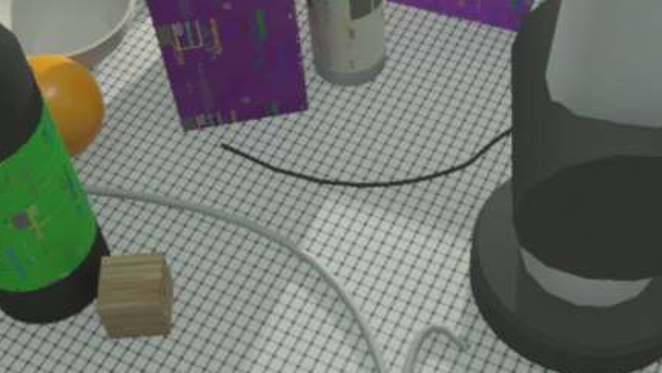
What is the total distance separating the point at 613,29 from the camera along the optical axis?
40.7cm

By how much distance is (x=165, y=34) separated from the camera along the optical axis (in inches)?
24.91

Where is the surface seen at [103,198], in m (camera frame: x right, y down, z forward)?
(-0.151, 0.008, 0.679)

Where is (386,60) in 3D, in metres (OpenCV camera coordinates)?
(0.040, -0.092, 0.736)

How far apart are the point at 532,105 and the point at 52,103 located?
322 millimetres

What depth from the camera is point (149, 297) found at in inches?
23.16

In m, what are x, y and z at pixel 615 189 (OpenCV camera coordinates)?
(0.127, 0.001, 0.451)

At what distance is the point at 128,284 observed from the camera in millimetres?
594

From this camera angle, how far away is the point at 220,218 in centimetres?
65.8

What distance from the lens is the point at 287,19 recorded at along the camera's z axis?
0.640 meters

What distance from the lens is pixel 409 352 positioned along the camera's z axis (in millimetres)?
590

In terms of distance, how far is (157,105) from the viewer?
28.58 inches

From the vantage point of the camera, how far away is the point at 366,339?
1.962ft
